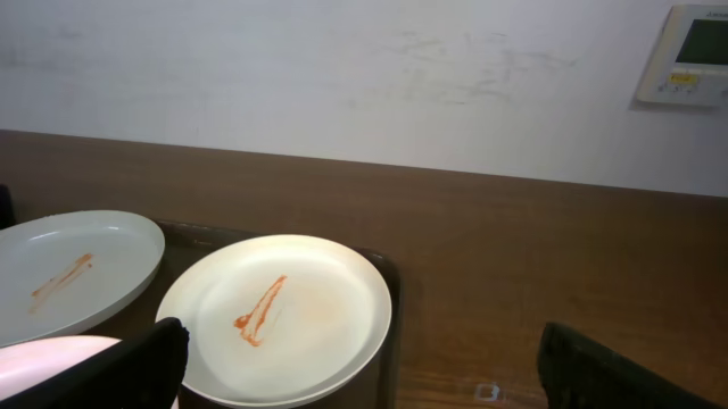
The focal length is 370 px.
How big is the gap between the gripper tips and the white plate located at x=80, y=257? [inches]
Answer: roughly 15.5 in
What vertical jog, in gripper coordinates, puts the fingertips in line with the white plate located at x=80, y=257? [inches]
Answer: 5.2 in down
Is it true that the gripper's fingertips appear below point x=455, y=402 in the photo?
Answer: no
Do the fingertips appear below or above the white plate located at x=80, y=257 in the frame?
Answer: below
